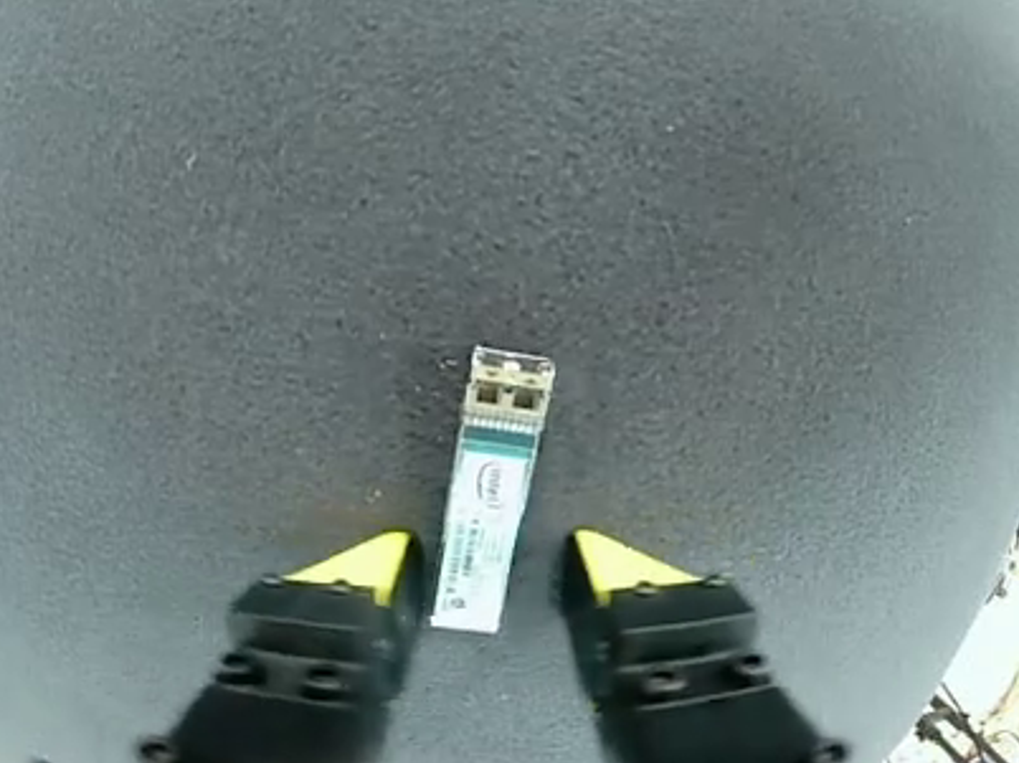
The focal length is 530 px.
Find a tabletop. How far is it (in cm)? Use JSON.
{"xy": [416, 69], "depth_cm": 9.1}
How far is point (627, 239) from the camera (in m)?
0.096
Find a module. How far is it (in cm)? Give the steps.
Position in the image: (490, 475)
Edge pixels: (450, 484), (527, 500)
Size in pixels = sqrt((527 - 450)**2 + (500 - 484)**2) = 79 px
Physical size ~ 1.4 cm
Depth = focal length * physical size / size in pixels = 530 * 1.4 / 79 = 9.4 cm
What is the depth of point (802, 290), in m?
0.100
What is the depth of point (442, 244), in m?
0.094
